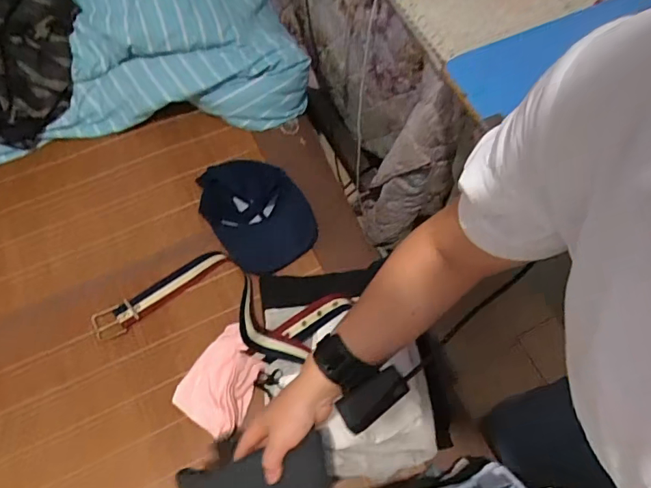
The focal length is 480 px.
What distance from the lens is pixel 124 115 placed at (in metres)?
0.94

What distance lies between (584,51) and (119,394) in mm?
767

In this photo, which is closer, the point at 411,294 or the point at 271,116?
the point at 411,294

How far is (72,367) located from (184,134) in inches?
18.54

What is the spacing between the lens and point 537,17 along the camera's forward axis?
2.284ft

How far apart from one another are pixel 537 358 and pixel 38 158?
1.03m

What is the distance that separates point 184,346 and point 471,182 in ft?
2.01

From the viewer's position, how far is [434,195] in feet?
3.26

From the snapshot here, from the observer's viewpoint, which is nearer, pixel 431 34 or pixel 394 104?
pixel 431 34

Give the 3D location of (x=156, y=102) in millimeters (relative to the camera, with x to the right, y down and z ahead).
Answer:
(-325, -271, 930)

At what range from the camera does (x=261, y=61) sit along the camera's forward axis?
0.92m

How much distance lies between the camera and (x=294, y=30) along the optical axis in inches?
50.14

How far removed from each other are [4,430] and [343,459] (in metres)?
0.52

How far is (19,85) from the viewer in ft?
2.85

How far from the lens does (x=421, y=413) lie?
68.6cm

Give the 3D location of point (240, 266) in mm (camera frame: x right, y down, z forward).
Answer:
(-151, 41, 860)

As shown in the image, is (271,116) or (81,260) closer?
(81,260)

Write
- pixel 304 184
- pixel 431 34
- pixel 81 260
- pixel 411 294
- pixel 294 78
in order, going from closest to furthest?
pixel 411 294 < pixel 431 34 < pixel 81 260 < pixel 294 78 < pixel 304 184

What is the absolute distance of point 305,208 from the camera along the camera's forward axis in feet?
2.88

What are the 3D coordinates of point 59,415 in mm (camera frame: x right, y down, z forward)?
(-408, 263, 745)

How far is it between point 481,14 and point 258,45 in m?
0.43

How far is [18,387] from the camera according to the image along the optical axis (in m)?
0.76

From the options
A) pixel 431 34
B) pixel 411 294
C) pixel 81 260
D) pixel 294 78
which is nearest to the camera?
pixel 411 294
